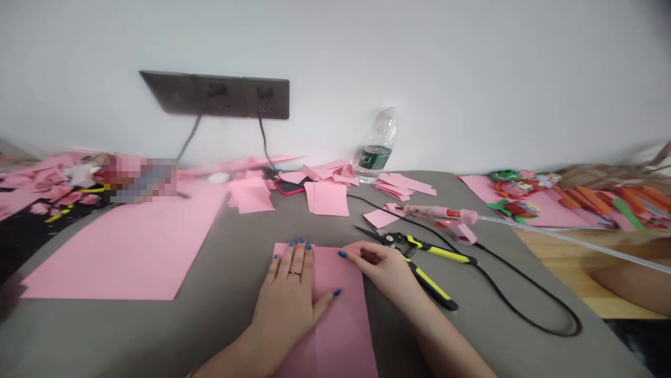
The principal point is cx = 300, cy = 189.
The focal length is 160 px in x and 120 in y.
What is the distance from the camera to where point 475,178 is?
0.48m

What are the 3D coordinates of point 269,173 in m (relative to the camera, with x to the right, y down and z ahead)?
(-0.085, -0.058, 0.447)

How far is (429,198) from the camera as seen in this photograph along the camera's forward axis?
1.287 ft

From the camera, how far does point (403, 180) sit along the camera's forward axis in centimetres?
44.1

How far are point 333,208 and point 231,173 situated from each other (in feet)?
0.94

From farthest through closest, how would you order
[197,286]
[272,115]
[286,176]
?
[286,176], [272,115], [197,286]

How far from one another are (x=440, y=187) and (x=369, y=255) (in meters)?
0.33

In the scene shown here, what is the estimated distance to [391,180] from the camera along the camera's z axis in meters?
0.44

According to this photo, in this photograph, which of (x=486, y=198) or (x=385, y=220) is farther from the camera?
(x=486, y=198)

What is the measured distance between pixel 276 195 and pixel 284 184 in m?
0.04

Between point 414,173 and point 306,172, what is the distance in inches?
12.52

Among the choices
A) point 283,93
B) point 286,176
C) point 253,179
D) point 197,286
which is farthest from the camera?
point 286,176

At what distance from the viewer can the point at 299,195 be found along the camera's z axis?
381mm

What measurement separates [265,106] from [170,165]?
0.26 m

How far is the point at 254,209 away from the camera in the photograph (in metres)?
0.34

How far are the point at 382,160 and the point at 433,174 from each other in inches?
8.93

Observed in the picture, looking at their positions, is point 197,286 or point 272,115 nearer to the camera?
point 197,286

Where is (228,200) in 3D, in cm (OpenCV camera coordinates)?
(-15.8, 3.0, 36.2)

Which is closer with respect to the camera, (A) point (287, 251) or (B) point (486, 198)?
(A) point (287, 251)

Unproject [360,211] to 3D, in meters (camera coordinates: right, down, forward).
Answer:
(0.132, 0.063, 0.356)

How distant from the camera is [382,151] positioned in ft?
1.27

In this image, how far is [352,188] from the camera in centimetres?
41.3

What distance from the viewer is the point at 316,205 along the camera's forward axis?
363 millimetres
